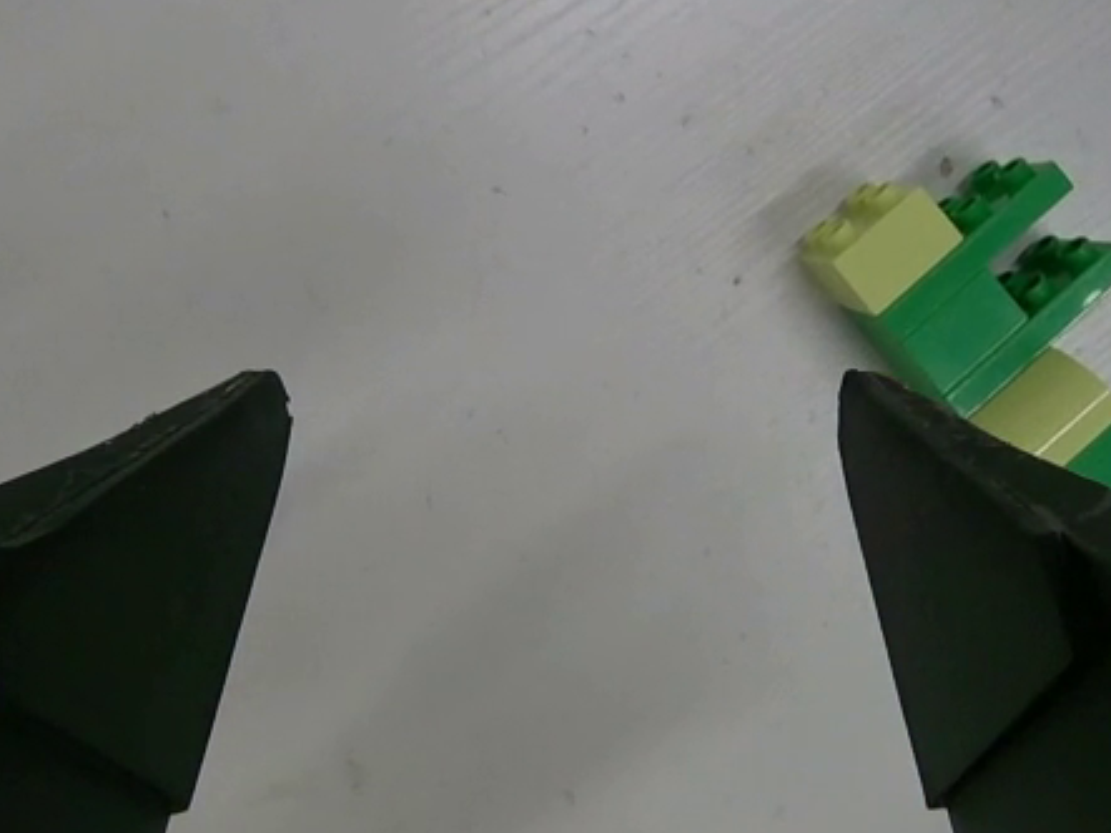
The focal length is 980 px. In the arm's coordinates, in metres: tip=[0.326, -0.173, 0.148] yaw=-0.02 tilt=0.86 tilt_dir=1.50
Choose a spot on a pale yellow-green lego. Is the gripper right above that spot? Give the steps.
Pale yellow-green lego: pixel (891, 232)
Spot straight below the gripper: (547, 329)
Gap right in the image ~ 0.091 m
Gap up in the image ~ 0.026 m
Image right, in the arm's axes = (cos(yaw), sin(yaw)) = (cos(-0.02), sin(-0.02)) = (1.000, -0.020)
Image up, in the arm's axes = (-sin(yaw), cos(yaw)) = (0.020, 1.000)
Move = gap right * image right + gap up * image up = 0.091 * (1.000, -0.020) + 0.026 * (0.020, 1.000) = (0.092, 0.024) m
New position = tip + move = (0.326, -0.173) + (0.092, 0.024) = (0.418, -0.149) m
Distance to move = sqrt(0.092**2 + 0.024**2) = 0.095 m
Lined up (within 0.02 m)? 0.095 >= 0.02, so no
